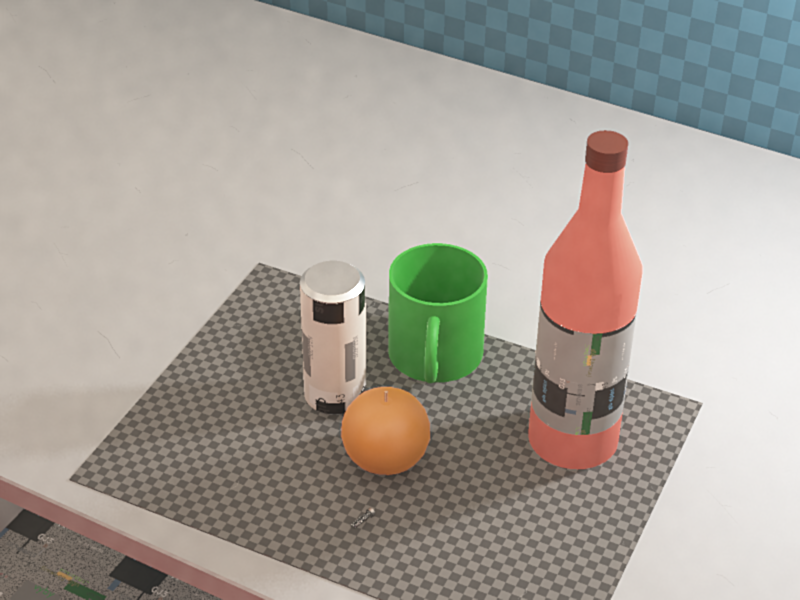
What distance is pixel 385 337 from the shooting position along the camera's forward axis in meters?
1.411

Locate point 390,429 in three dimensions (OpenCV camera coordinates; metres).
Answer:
(-0.008, 0.103, 1.237)

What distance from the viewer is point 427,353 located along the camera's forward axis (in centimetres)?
130.0

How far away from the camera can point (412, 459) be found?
4.107ft

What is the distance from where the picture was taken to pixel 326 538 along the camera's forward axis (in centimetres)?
122.7

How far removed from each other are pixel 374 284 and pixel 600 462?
0.993ft

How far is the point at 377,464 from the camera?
4.089 feet

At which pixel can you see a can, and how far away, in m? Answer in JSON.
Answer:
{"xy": [333, 335], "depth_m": 1.269}

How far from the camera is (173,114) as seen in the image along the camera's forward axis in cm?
169.0

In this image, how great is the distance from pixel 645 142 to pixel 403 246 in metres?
0.317

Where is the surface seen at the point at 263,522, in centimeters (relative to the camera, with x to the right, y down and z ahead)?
(-10.9, 17.8, 123.9)

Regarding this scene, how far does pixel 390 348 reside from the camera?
4.527ft

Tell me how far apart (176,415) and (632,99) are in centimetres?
66.6

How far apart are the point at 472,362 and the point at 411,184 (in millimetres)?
290

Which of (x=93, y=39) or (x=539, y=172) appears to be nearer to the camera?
(x=539, y=172)

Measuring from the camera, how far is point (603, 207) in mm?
1141

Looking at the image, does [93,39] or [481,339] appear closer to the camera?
[481,339]

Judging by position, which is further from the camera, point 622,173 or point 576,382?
point 576,382
